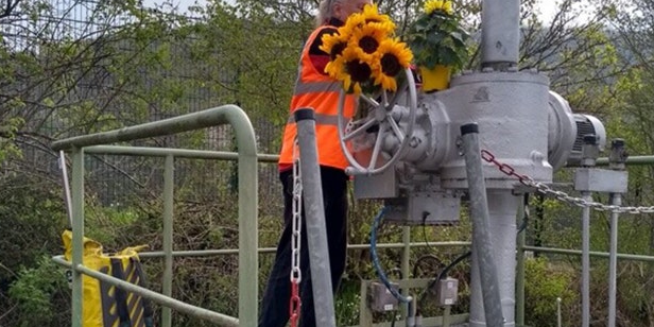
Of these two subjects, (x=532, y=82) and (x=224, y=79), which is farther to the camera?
(x=224, y=79)

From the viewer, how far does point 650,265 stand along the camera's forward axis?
7.18 meters

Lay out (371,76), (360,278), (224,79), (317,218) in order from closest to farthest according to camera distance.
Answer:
(317,218)
(371,76)
(360,278)
(224,79)

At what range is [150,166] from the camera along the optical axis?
6.99m

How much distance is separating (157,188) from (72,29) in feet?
4.81

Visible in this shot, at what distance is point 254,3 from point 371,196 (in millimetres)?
4360

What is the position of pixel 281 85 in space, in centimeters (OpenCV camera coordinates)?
(-36, -63, 683)

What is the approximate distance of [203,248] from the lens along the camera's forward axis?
6.42 metres

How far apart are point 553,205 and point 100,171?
3.94 meters

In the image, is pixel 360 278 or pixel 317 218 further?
pixel 360 278

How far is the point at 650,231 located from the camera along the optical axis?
24.9ft

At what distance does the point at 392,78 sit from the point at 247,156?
82 centimetres

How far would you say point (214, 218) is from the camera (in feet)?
21.9

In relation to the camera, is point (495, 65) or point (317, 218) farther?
point (495, 65)

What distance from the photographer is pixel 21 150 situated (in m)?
6.18

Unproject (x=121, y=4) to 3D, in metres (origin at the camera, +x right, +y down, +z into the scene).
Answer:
(-1.50, -1.16, 6.15)

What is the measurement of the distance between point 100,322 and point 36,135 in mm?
3348

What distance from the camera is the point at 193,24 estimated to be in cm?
675

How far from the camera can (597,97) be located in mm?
7844

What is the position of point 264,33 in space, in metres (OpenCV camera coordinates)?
(-0.50, -1.06, 6.85)

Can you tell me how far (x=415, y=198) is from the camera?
9.27 feet

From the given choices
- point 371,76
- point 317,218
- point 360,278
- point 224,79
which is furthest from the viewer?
point 224,79

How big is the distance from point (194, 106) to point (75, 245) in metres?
4.53
